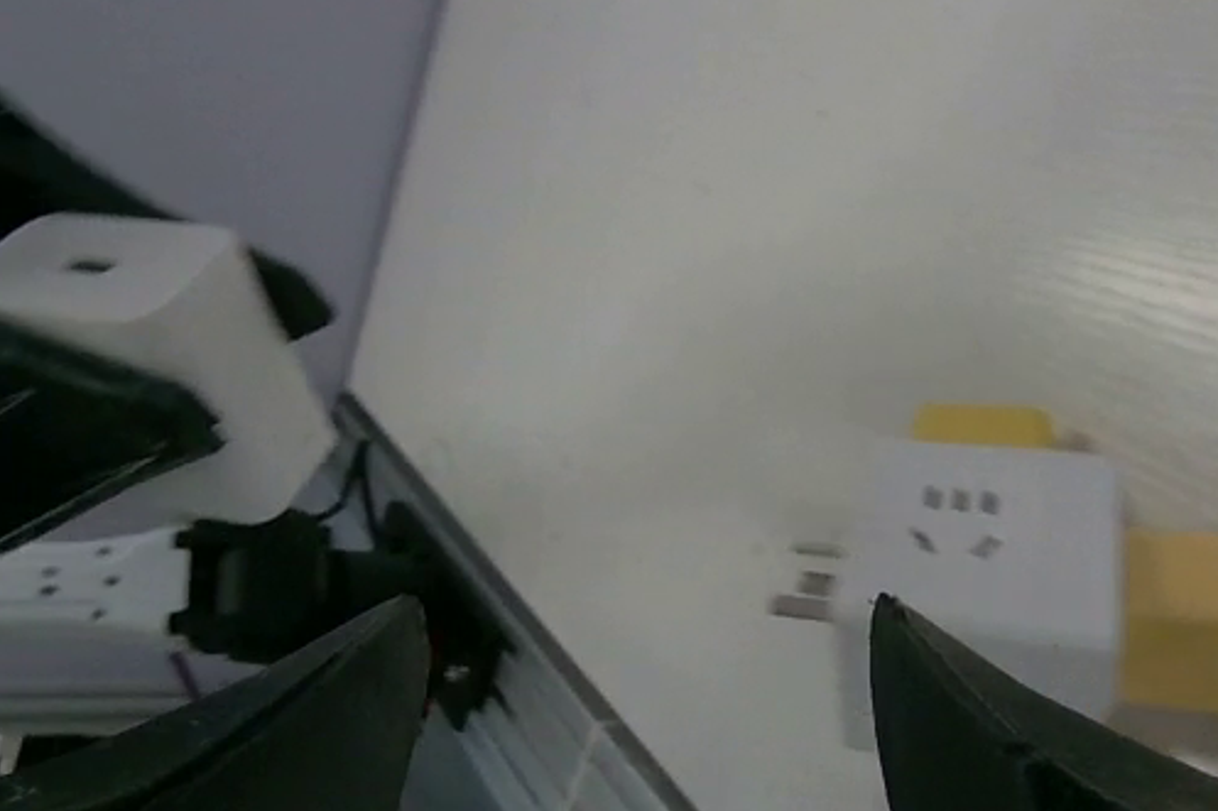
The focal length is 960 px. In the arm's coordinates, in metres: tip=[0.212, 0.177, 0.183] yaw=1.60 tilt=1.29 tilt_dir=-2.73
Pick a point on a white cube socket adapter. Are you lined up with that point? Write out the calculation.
White cube socket adapter: pixel (160, 295)
Where the gripper would land if lowered straight down: (1192, 656)
Error right in the image: about -0.063 m
Error up in the image: about 0.060 m
Image right, in the arm's axes = (cos(yaw), sin(yaw)) = (cos(1.60), sin(1.60)) = (-0.029, 1.000)
Image up, in the arm's axes = (-sin(yaw), cos(yaw)) = (-1.000, -0.029)
Move = error right * image right + error up * image up = -0.063 * (-0.029, 1.000) + 0.060 * (-1.000, -0.029) = (-0.058, -0.065) m
New position = tip + move = (0.212, 0.177) + (-0.058, -0.065) = (0.154, 0.112) m
Distance to move = sqrt((-0.058)^2 + (-0.065)^2) = 0.087 m
Lined up (within 0.02 m)? 0.087 >= 0.02, so no
